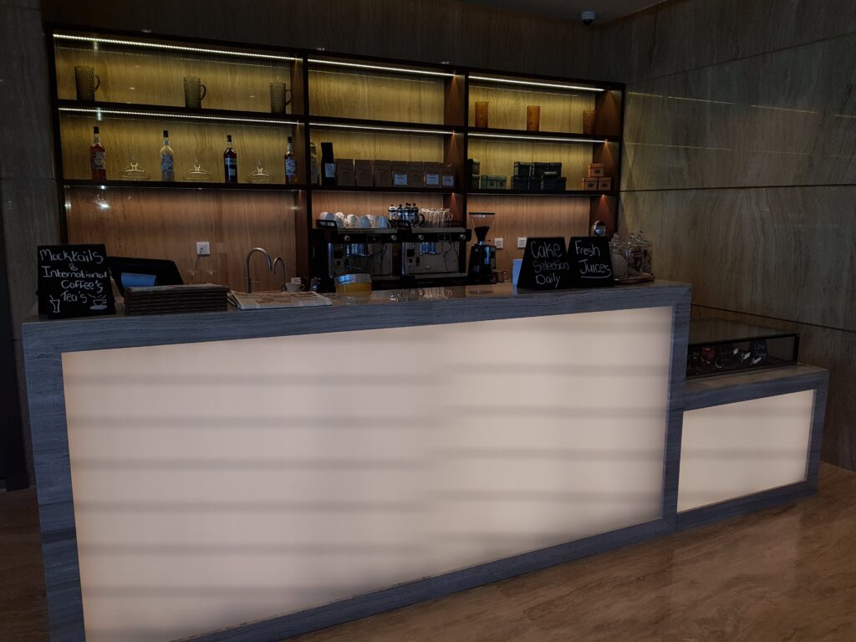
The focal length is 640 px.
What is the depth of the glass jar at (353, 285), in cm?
245.0
